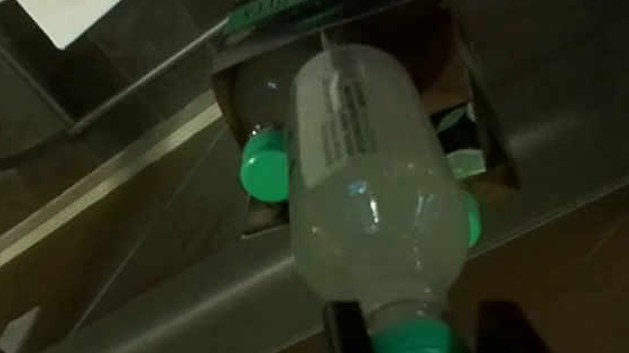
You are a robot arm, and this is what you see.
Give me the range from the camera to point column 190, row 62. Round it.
That's 127 cm.

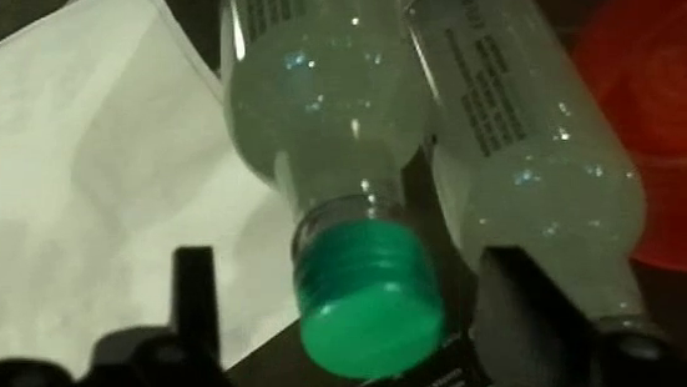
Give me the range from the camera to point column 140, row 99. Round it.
That's 31 cm.

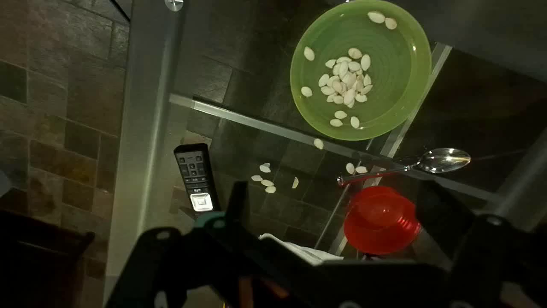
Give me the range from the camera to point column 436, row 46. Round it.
That's 42 cm.

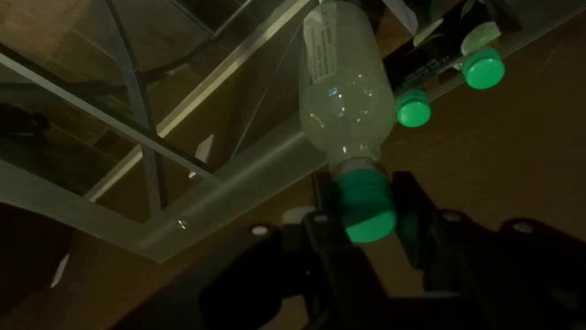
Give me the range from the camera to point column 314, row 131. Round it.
That's 21 cm.

